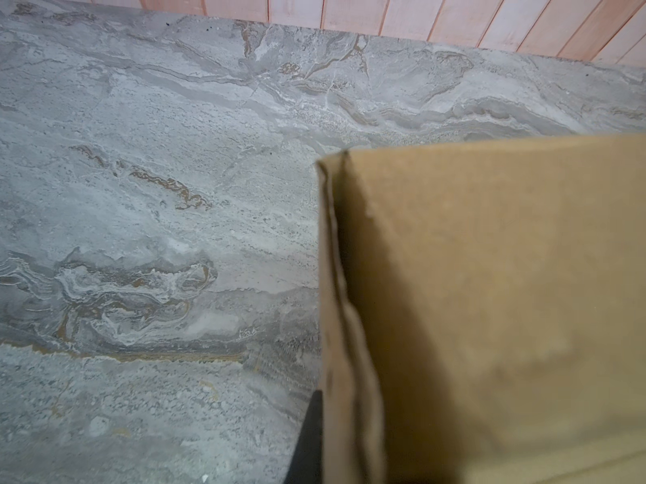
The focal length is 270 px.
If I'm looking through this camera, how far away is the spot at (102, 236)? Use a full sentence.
From the lens, the spot at (102, 236) is about 21 cm away.
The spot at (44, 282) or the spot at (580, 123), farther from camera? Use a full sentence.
Checking the spot at (44, 282) against the spot at (580, 123), the farther from the camera turns out to be the spot at (580, 123).
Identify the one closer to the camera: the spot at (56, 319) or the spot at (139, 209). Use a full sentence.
From the camera's viewpoint, the closer of the spot at (56, 319) and the spot at (139, 209) is the spot at (56, 319).
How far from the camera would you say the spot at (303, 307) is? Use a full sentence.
The distance between the lens and the spot at (303, 307) is 21 cm.
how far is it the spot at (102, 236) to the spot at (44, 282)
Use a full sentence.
Measured in 3D, the distance from the spot at (102, 236) to the spot at (44, 282) is 4 cm.
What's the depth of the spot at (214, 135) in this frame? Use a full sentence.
The spot at (214, 135) appears at a camera distance of 26 cm.
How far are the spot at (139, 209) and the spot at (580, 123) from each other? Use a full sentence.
The distance of the spot at (139, 209) from the spot at (580, 123) is about 51 cm.
